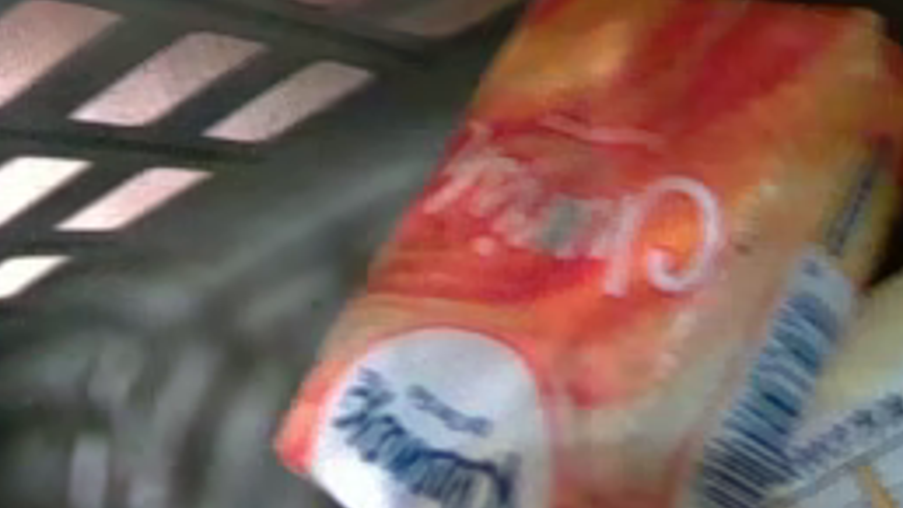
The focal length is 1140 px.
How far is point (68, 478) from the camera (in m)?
0.23
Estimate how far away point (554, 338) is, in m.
0.12
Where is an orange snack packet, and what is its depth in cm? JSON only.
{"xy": [579, 345], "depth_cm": 12.1}
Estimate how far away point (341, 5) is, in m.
0.14
